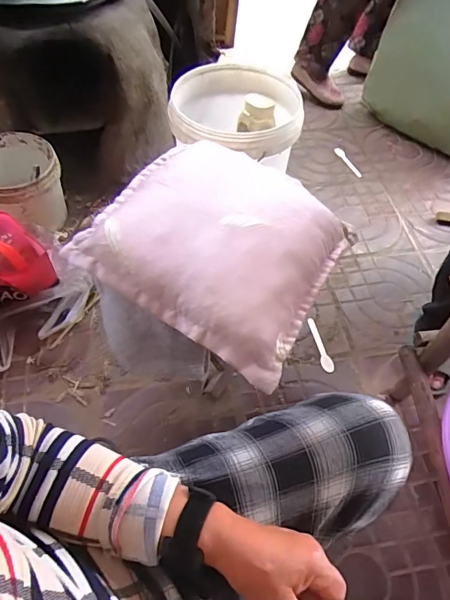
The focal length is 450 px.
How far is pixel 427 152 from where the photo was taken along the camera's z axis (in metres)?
1.67

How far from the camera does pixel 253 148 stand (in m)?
1.00

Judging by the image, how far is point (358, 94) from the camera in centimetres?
187.0

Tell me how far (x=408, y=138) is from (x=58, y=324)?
4.662 feet

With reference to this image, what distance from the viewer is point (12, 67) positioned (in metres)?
1.09

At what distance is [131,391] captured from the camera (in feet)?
3.30

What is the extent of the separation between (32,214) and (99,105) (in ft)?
1.07

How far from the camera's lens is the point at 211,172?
850 mm

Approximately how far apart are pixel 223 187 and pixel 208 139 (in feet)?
0.67

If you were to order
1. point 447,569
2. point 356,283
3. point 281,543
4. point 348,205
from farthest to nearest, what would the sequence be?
point 348,205
point 356,283
point 447,569
point 281,543

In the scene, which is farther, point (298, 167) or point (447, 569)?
point (298, 167)

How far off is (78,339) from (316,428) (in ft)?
2.49

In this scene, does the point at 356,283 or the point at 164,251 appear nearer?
the point at 164,251

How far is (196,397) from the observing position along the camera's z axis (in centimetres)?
100.4

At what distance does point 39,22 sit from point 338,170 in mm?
985

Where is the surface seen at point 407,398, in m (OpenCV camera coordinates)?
(0.426, 0.231, 1.033)

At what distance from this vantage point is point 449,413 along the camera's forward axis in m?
0.81

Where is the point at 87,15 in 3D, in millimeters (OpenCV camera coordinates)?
(-317, -651, 1074)

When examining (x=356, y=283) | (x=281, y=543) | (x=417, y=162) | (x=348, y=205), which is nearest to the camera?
(x=281, y=543)

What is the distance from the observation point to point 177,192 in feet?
2.66

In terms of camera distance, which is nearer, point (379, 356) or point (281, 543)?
point (281, 543)

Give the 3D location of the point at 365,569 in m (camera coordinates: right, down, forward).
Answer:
(0.267, 0.514, 0.822)

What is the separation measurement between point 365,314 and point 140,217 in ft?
2.29
